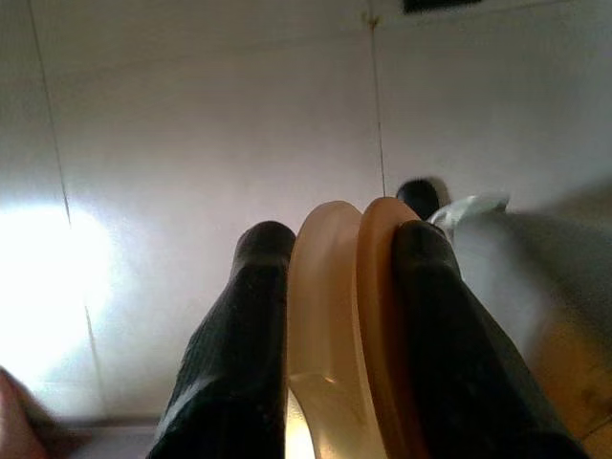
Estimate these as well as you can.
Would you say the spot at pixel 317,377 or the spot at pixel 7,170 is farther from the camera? the spot at pixel 7,170
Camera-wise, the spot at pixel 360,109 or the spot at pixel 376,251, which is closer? the spot at pixel 376,251
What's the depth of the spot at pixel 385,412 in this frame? 2.5 inches
